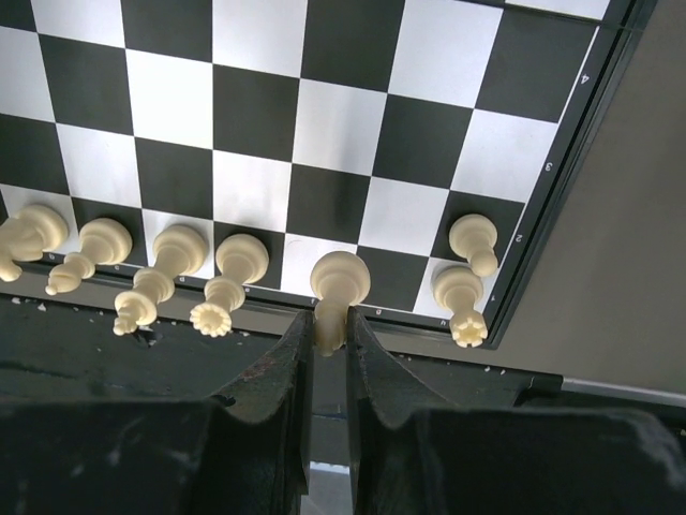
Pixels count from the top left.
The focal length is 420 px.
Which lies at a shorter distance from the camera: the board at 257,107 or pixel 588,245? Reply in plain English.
Comparing how far the board at 257,107 and pixel 588,245 are from the camera, the nearer is the board at 257,107.

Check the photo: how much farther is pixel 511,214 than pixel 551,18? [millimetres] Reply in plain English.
The range offset of pixel 511,214 beyond pixel 551,18 is 39 millimeters.

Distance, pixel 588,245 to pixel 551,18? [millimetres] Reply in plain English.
A straight line from pixel 588,245 to pixel 551,18 would be 117 millimeters long.

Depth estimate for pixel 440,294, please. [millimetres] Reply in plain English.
Pixel 440,294 sits 205 millimeters from the camera.

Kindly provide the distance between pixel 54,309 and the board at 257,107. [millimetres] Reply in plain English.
Between pixel 54,309 and the board at 257,107, the distance is 201 millimeters.

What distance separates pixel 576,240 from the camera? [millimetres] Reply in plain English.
Pixel 576,240 sits 217 millimeters from the camera.

